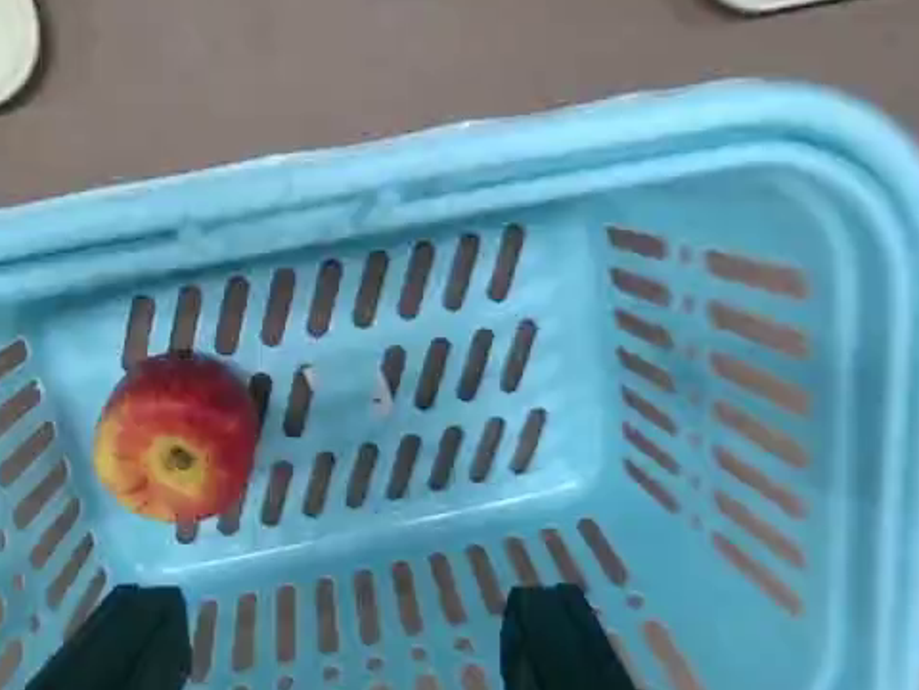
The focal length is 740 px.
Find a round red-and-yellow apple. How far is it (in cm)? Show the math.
Pixel: (177, 428)
Opposite edges: (157, 517), (197, 355)
Span in the image = √((197 - 157)² + (517 - 355)²) = 167 px
Physical span ≈ 7.0 cm
Depth = focal length × physical span / span in the image = 740 × 7.0 / 167 = 31.0 cm
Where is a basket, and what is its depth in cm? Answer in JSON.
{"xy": [625, 349], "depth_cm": 34.1}
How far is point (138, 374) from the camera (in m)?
0.310
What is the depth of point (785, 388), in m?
0.233
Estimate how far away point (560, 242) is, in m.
0.350
